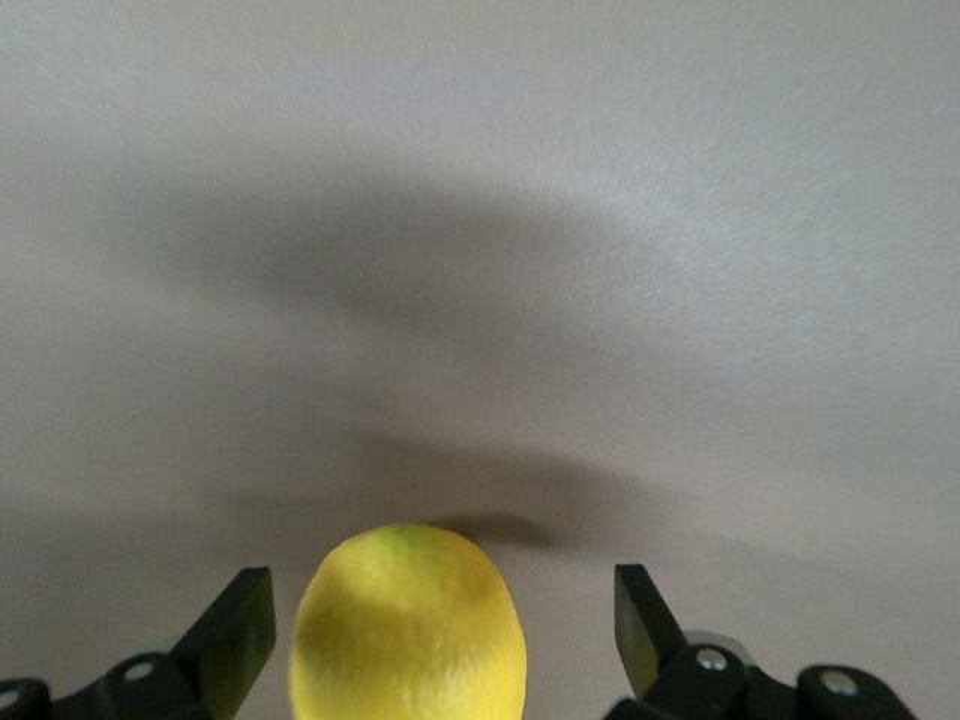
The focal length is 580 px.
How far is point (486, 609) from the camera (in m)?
0.143
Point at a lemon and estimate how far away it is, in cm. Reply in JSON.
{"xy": [408, 633], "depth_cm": 13.2}
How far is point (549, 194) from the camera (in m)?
0.152
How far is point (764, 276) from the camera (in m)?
0.153
